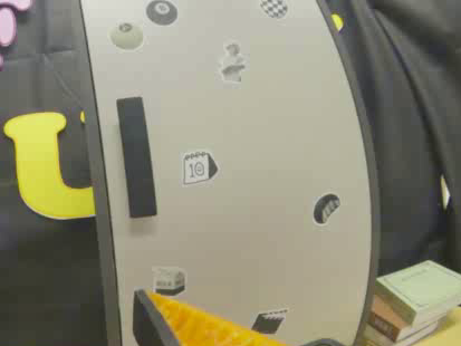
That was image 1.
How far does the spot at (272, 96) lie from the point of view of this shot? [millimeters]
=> about 464 millimeters
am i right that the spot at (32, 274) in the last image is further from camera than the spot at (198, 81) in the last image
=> yes
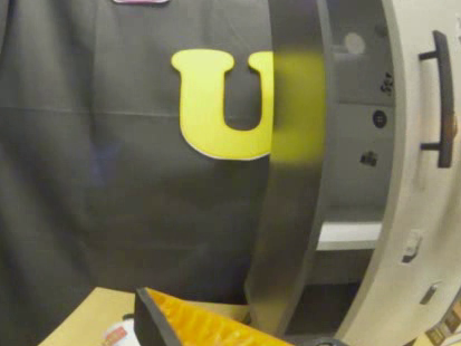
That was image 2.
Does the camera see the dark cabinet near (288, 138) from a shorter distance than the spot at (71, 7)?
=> yes
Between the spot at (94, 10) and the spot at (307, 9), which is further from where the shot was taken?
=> the spot at (94, 10)
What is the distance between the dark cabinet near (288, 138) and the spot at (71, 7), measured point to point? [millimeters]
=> about 791 millimeters
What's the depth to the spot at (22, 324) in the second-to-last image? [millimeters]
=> about 799 millimeters
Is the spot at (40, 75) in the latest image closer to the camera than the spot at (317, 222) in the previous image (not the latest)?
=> no
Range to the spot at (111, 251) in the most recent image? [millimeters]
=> about 972 millimeters
